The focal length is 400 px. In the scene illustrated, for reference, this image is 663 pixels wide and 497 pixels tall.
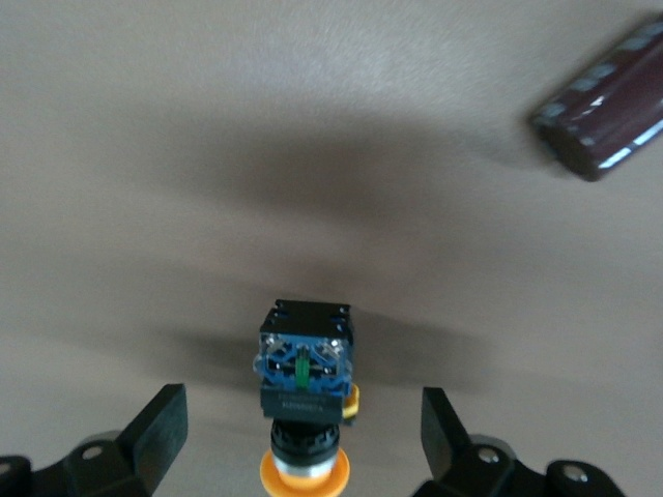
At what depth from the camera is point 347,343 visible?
0.490 ft

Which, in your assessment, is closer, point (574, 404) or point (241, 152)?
point (241, 152)

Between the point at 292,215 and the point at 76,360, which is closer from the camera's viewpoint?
the point at 292,215

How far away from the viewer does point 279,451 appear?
0.533 feet

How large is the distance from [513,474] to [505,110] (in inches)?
4.58

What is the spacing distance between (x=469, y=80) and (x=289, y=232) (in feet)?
0.287

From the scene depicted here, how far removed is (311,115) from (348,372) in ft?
0.320

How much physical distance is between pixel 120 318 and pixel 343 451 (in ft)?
0.385

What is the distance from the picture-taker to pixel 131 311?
7.08 inches

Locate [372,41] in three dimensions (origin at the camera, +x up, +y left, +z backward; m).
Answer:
(0.073, -0.013, -0.139)

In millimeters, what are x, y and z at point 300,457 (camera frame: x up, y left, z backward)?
(-83, 13, -159)

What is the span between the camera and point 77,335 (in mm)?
186

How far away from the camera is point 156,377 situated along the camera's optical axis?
7.49 inches

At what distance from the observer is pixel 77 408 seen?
0.200m

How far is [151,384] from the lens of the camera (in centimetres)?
19.2

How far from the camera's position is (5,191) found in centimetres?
16.6

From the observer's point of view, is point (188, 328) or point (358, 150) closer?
point (358, 150)

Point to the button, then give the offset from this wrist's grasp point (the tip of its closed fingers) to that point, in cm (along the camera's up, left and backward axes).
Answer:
(304, 388), offset (0.8, 0.0, 1.3)
